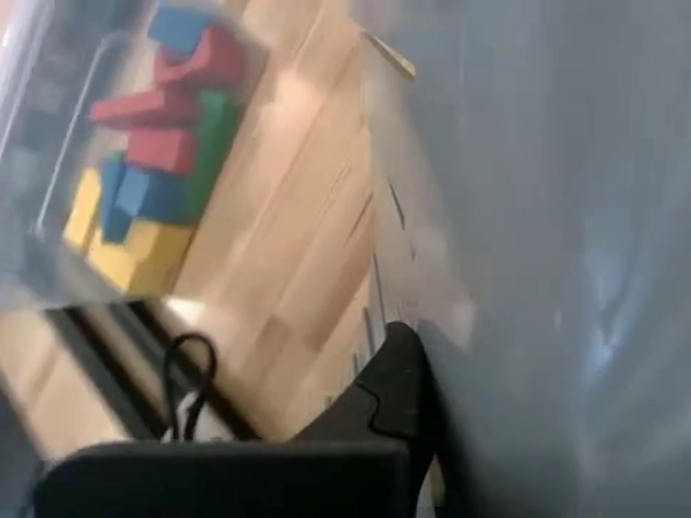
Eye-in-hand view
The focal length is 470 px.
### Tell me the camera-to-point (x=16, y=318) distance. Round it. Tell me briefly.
I'd say 0.44 meters.

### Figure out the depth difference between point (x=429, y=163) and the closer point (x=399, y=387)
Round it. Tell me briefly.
Something like 0.18 meters.

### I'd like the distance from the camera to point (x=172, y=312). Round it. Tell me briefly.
It's roughly 0.37 meters from the lens.

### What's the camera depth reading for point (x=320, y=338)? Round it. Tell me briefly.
Close to 0.30 meters.

